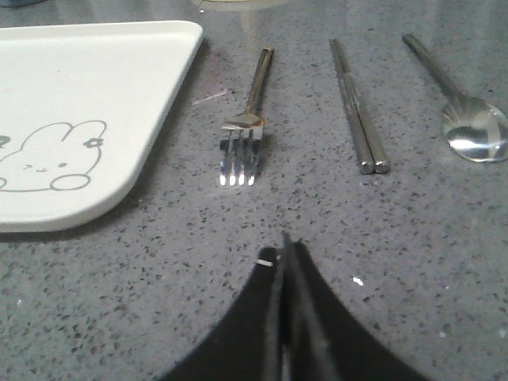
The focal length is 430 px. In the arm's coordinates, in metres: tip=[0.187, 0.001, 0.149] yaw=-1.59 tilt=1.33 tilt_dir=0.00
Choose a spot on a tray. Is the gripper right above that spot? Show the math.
Tray: pixel (88, 90)
Where the gripper would land: (301, 369)
Gap right in the picture ≈ -0.147 m
Gap up in the picture ≈ 0.215 m
Picture right, in the arm's axes = (cos(yaw), sin(yaw)) = (cos(-1.59), sin(-1.59)) = (-0.019, -1.000)
Picture up, in the arm's axes = (-sin(yaw), cos(yaw)) = (1.000, -0.019)
Move = gap right · picture right + gap up · picture up = -0.147 · (-0.019, -1.000) + 0.215 · (1.000, -0.019) = (0.218, 0.143) m
New position = tip + move = (0.187, 0.001) + (0.218, 0.143) = (0.405, 0.144) m
Length of the move = √(0.218² + 0.143²) = 0.261 m
Lined up (within 0.02 m)? 0.261 ≥ 0.02, so no
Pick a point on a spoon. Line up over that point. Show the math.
Spoon: pixel (478, 132)
Where the gripper would land: (301, 369)
Gap right in the picture ≈ 0.105 m
Gap up in the picture ≈ 0.129 m
Picture right, in the arm's axes = (cos(yaw), sin(yaw)) = (cos(-1.59), sin(-1.59)) = (-0.019, -1.000)
Picture up, in the arm's axes = (-sin(yaw), cos(yaw)) = (1.000, -0.019)
Move = gap right · picture right + gap up · picture up = 0.105 · (-0.019, -1.000) + 0.129 · (1.000, -0.019) = (0.127, -0.107) m
New position = tip + move = (0.187, 0.001) + (0.127, -0.107) = (0.314, -0.106) m
Length of the move = √(0.127² + (-0.107)²) = 0.166 m
Already lined up (within 0.02 m)? 0.166 ≥ 0.02, so no
